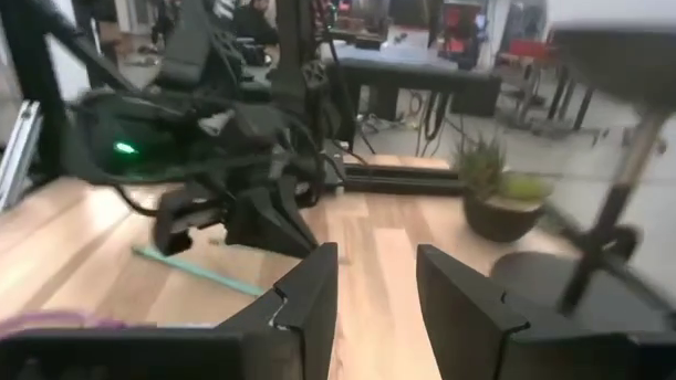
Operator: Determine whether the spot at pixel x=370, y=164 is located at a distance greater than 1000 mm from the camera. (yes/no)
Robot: no
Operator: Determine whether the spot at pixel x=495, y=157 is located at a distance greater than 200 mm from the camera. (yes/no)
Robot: yes
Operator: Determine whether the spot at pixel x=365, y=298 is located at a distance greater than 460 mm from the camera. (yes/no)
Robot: no
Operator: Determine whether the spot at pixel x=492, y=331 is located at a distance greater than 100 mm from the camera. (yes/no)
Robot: no
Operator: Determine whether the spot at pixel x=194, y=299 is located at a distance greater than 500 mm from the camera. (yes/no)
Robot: no
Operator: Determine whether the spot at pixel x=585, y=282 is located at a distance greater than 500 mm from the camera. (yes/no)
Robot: no
